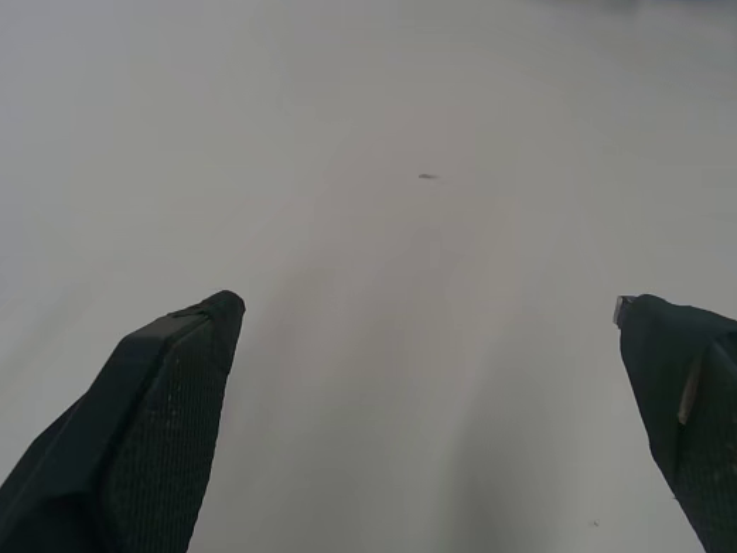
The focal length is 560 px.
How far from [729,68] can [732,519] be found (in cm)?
28.3

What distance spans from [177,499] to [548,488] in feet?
0.35

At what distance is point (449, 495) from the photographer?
5.77 inches

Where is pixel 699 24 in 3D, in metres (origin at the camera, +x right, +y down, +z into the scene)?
(0.180, -0.137, 0.292)

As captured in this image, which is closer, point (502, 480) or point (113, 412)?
point (113, 412)

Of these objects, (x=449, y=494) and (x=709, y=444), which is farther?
(x=449, y=494)

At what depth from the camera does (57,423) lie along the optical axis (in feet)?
0.22

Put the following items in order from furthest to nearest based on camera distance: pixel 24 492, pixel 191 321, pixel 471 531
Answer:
pixel 471 531 → pixel 191 321 → pixel 24 492

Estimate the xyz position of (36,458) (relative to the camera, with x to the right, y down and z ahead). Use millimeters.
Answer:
(-37, 20, 62)

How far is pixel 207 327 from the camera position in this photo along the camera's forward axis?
0.09 meters

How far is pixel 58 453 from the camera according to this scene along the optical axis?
6.1cm

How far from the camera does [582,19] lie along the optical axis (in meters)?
0.29

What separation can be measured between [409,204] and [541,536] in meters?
0.12

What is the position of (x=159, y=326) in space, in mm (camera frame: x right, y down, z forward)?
(-31, 7, 83)

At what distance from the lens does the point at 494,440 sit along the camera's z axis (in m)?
0.15

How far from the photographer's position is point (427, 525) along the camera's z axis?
142mm

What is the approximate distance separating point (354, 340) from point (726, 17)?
11.45 inches

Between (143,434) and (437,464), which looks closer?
(143,434)

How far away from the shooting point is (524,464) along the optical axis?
15.1cm

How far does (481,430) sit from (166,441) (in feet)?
0.34

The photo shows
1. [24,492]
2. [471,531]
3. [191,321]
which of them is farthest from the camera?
[471,531]

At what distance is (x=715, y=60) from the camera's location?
0.28 metres
